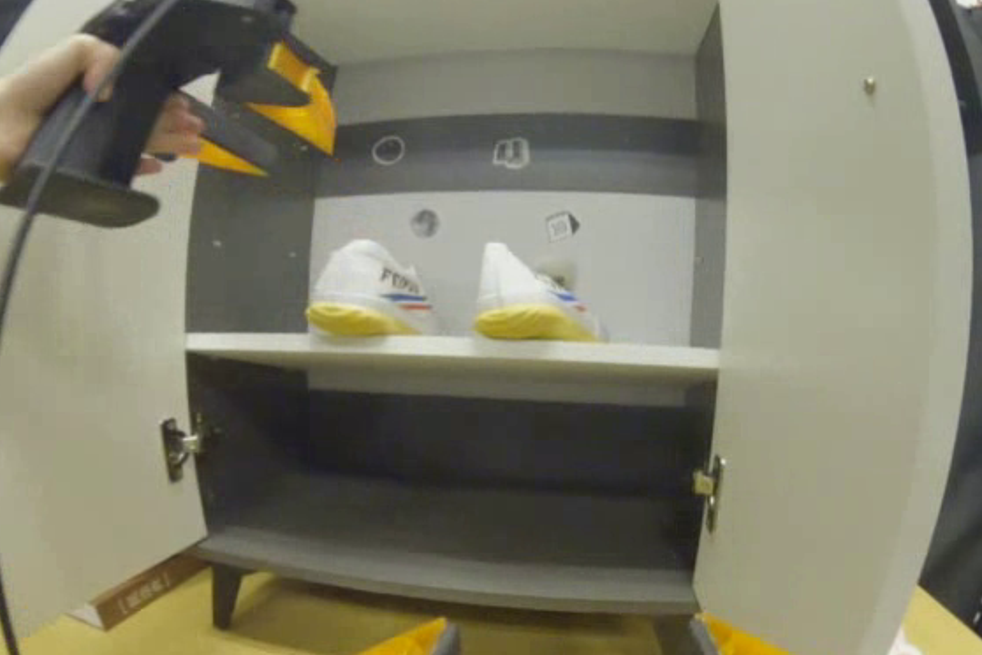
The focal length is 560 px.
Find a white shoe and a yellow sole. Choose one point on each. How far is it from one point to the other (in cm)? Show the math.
White shoe: at (372, 303), depth ≈ 40.7 cm
Yellow sole: at (520, 321), depth ≈ 39.9 cm
Gap in the image plane ≈ 11.8 cm
Depth gap = 40.7 - 39.9 = 0.8 cm
Total distance = sqrt(gap in the image plane^2 + depth gap^2) = sqrt(11.8^2 + 0.8^2) = 11.8 cm
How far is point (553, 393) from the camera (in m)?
0.62
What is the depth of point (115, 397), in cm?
32.8
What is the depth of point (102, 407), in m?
0.31
